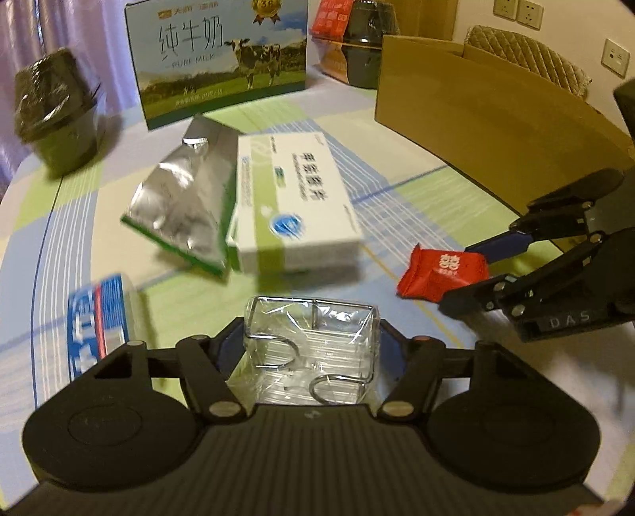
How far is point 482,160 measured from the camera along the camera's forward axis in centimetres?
27.4

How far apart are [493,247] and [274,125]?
302 millimetres

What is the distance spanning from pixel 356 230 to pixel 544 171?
21.3cm

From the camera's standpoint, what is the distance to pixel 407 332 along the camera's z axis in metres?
0.180

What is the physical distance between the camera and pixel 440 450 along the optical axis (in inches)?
1.75

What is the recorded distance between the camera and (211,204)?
20.6 centimetres

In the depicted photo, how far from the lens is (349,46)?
419 mm

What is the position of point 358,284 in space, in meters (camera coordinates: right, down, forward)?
(0.032, 0.022, 0.205)

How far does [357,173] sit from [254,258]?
6.93 inches

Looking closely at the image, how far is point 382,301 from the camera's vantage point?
197 mm

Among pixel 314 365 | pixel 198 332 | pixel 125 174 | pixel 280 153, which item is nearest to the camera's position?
pixel 314 365

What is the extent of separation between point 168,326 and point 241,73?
0.380 metres

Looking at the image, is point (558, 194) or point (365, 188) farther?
point (365, 188)

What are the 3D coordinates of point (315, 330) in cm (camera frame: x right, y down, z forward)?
(0.2, 3.8, 14.3)

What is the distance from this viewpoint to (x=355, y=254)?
0.571 feet

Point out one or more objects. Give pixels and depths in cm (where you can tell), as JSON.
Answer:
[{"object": "medicine box", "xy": [297, 206], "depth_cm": 17.7}, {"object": "clear hook packet", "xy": [312, 345]}, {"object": "foil pouch", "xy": [187, 199], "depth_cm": 19.7}]

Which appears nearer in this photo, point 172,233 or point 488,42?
point 172,233

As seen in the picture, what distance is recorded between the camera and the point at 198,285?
201 mm
